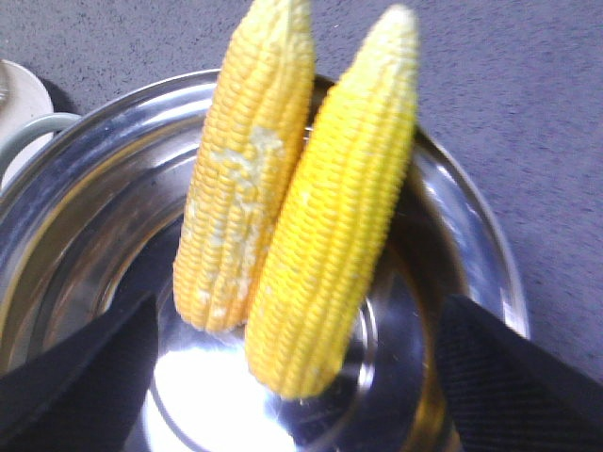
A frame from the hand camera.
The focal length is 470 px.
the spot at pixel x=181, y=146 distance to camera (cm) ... 25.5
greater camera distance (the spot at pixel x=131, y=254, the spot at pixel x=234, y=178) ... spot at pixel x=131, y=254
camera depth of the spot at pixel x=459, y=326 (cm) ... 10.8
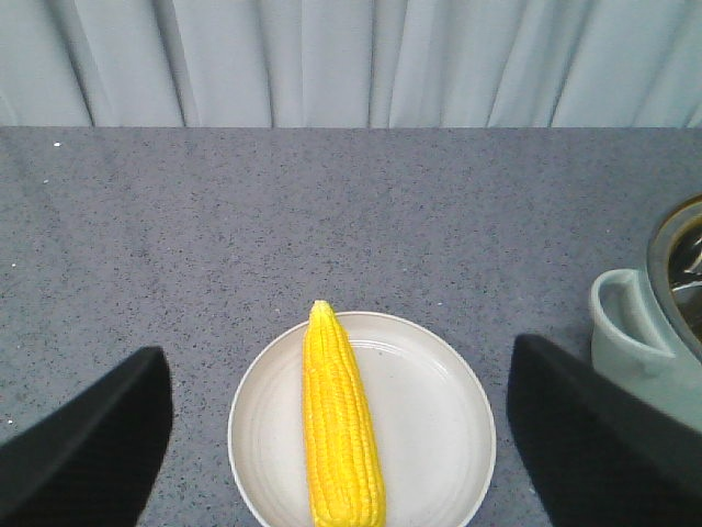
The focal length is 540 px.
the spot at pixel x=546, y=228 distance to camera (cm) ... 58.7
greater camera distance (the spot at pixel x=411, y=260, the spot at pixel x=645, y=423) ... spot at pixel x=411, y=260
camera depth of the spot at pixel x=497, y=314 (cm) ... 50.6
